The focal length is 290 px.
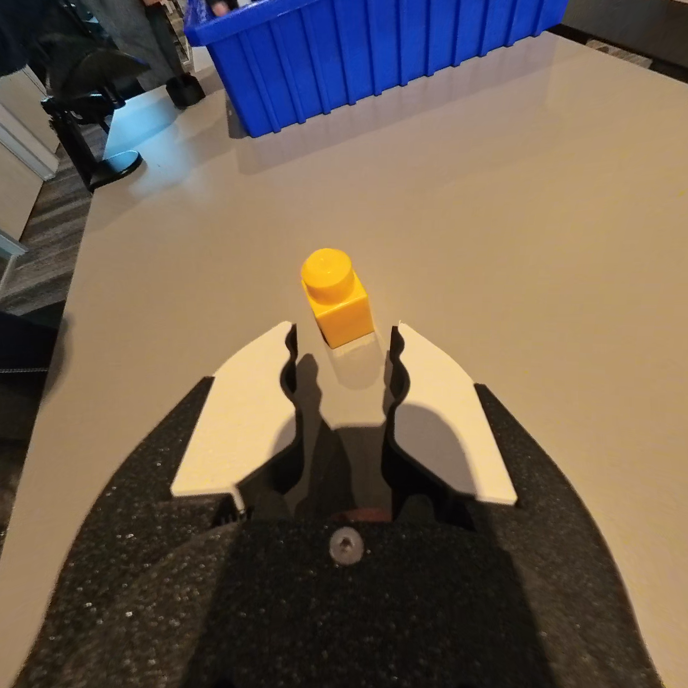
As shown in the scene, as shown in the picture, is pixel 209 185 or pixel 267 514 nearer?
pixel 267 514

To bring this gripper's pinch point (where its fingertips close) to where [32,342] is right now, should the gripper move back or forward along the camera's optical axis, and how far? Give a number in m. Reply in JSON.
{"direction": "forward", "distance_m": 0.112}

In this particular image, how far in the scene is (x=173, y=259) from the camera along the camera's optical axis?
0.271 m

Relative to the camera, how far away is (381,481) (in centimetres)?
14.8

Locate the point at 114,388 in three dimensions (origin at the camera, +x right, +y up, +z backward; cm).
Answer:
(-16.8, -3.2, -21.1)

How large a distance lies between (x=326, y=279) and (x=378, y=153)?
21.6cm

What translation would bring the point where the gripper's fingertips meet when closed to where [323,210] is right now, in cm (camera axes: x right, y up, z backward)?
(-1.9, 11.4, -11.8)

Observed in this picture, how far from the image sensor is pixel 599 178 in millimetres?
215

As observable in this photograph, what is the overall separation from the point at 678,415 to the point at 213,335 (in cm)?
27.2

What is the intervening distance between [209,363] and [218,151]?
0.302 m

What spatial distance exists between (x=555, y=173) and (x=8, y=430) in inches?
18.00

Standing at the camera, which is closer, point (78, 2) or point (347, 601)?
point (347, 601)

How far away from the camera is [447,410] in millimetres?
83

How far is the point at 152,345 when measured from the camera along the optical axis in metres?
0.224

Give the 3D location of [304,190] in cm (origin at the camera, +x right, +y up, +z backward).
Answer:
(-3.9, 15.1, -28.3)

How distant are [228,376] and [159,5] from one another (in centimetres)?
149.8

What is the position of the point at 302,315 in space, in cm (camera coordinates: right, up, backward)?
(-3.0, 2.1, -21.0)

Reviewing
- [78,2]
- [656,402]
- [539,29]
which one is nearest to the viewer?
[656,402]

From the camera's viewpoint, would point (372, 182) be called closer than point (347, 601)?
No

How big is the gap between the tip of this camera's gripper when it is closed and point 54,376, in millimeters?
247

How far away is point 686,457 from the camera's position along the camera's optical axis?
128 millimetres

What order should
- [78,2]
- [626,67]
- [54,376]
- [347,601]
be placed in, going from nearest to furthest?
[347,601], [54,376], [626,67], [78,2]

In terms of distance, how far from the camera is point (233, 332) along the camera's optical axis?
0.705 ft

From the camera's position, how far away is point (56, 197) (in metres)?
2.202

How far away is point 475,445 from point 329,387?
0.114m

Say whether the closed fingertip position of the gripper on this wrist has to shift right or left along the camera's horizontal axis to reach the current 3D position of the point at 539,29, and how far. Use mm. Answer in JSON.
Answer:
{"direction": "right", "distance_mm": 222}

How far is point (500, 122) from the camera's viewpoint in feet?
0.893
